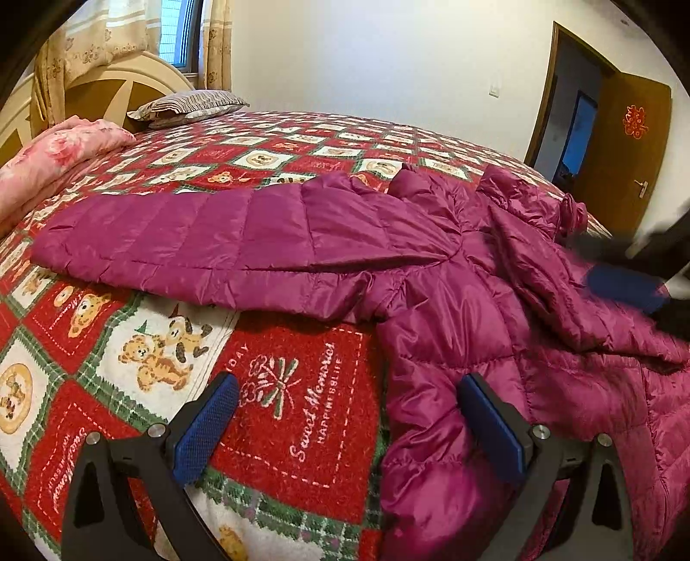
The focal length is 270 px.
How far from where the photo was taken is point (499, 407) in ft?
0.252

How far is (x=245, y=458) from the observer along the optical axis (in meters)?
0.079

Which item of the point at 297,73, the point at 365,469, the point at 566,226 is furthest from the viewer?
the point at 297,73

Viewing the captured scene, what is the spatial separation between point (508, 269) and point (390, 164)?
0.906 ft

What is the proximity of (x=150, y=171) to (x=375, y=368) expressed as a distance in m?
0.457

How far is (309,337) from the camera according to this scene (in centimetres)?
12.5

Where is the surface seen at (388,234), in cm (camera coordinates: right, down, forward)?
(2.4, -3.7, 15.5)

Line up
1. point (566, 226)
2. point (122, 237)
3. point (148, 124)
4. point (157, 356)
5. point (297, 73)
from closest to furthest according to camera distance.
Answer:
point (157, 356) < point (122, 237) < point (566, 226) < point (148, 124) < point (297, 73)

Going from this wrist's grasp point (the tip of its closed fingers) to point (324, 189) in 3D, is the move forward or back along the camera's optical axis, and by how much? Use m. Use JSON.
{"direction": "forward", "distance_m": 0.058}

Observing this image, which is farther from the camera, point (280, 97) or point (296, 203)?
point (280, 97)

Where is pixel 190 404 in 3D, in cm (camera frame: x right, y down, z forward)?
(-5.5, 3.7, 7.6)

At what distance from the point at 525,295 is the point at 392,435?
0.101 metres

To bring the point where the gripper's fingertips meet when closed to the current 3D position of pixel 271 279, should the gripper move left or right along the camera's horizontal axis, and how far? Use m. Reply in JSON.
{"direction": "left", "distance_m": 0.037}

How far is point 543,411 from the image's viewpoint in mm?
88

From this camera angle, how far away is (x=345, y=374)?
11.3 centimetres

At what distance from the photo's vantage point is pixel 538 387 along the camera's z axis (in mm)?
95

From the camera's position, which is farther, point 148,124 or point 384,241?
point 148,124

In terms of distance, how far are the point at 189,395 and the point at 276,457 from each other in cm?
4.7

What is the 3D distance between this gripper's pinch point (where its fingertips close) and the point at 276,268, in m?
0.061

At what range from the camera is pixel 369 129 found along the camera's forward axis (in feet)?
2.175

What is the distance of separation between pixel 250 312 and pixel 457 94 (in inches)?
83.97

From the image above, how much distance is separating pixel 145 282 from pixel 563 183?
4471 millimetres

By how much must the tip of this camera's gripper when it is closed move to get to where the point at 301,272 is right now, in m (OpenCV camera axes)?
(-0.023, -0.047, 0.003)

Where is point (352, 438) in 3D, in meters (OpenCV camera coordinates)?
(0.002, 0.054, 0.092)

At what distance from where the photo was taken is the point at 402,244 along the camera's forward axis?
5.88 inches

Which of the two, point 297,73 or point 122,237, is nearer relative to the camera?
point 122,237

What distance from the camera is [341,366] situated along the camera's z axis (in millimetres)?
115
